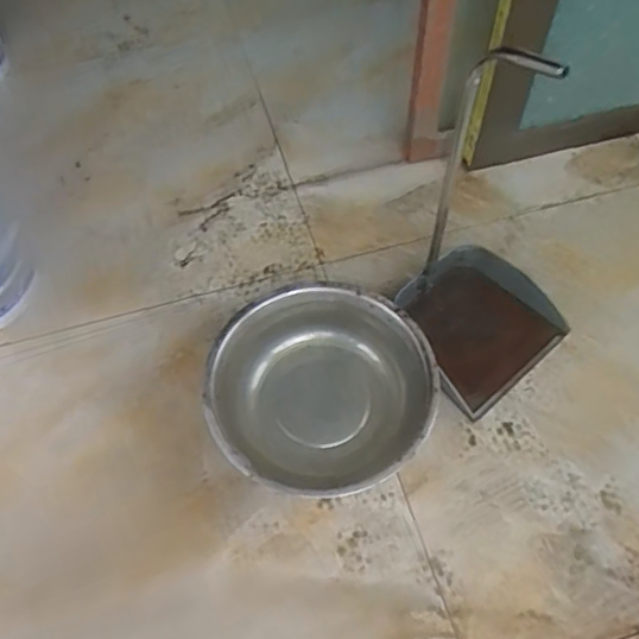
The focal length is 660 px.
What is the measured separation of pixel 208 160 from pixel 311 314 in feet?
1.743

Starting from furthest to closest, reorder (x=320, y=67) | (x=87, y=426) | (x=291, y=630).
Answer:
(x=320, y=67)
(x=87, y=426)
(x=291, y=630)

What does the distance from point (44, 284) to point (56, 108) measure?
0.587 meters

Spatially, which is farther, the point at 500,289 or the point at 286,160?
the point at 286,160

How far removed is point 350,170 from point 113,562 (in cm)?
91.1

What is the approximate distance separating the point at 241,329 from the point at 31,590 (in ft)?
1.697

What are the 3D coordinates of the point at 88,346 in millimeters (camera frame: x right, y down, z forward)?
(-424, 49, 1220)

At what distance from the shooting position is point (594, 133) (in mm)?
1478

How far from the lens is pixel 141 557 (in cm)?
104.4

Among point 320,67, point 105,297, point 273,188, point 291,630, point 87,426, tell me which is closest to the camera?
point 291,630

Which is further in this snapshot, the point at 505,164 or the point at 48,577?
the point at 505,164

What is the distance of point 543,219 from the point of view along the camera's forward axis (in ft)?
4.590

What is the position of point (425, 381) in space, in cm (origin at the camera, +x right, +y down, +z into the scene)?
(17.7, 10.4, 110.4)

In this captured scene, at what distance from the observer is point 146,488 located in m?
1.092

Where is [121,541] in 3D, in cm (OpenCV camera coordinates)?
(-31.4, 35.1, 105.4)

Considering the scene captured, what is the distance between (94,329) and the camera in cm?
123.6

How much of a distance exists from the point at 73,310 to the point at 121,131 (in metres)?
0.517

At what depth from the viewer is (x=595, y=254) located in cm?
134.5

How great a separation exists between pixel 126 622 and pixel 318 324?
0.557 metres

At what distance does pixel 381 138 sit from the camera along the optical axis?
1476mm

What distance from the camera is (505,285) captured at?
1.268 meters

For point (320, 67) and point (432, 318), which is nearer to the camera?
point (432, 318)

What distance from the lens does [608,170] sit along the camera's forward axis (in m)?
1.466
